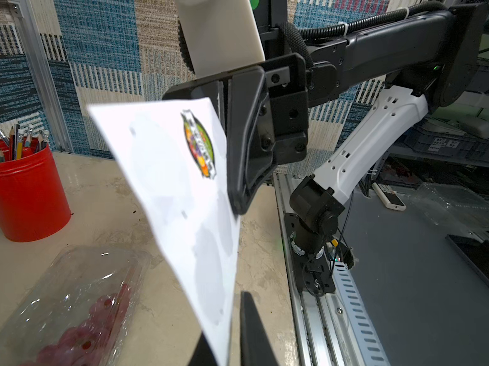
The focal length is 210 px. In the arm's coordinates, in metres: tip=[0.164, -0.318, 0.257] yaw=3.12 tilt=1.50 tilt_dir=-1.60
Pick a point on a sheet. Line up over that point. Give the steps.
Sheet: at (172, 183)
Where the gripper would land: (236, 303)
Offset right in the image ≈ -0.021 m
Offset up in the image ≈ -0.011 m, ignoring height (the point only appears above the landing spot because of the viewpoint)
Image right, in the arm's axes = (cos(yaw), sin(yaw)) = (cos(3.12), sin(3.12)) = (-1.000, 0.022)
Image up, in the arm's axes = (-sin(yaw), cos(yaw)) = (-0.022, -1.000)
Move = offset right × image right + offset up × image up = -0.021 × (-1.000, 0.022) + (-0.011) × (-0.022, -1.000) = (0.021, 0.011) m
New position = tip + move = (0.164, -0.318) + (0.021, 0.011) = (0.185, -0.307) m
Distance to move = √(0.021² + 0.011²) = 0.024 m
Already lined up (within 0.02 m)? 0.024 ≥ 0.02, so no
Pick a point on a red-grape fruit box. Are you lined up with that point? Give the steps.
Red-grape fruit box: at (74, 315)
Where the gripper would land: (236, 303)
Offset right in the image ≈ -0.216 m
Offset up in the image ≈ 0.117 m, ignoring height (the point only appears below the landing spot because of the viewpoint)
Image right, in the arm's axes = (cos(yaw), sin(yaw)) = (cos(3.12), sin(3.12)) = (-1.000, 0.022)
Image up, in the arm's axes = (-sin(yaw), cos(yaw)) = (-0.022, -1.000)
Move = offset right × image right + offset up × image up = -0.216 × (-1.000, 0.022) + 0.117 × (-0.022, -1.000) = (0.213, -0.122) m
New position = tip + move = (0.164, -0.318) + (0.213, -0.122) = (0.377, -0.440) m
Distance to move = √(0.213² + (-0.122)²) = 0.245 m
Lined up (within 0.02 m)? 0.245 ≥ 0.02, so no
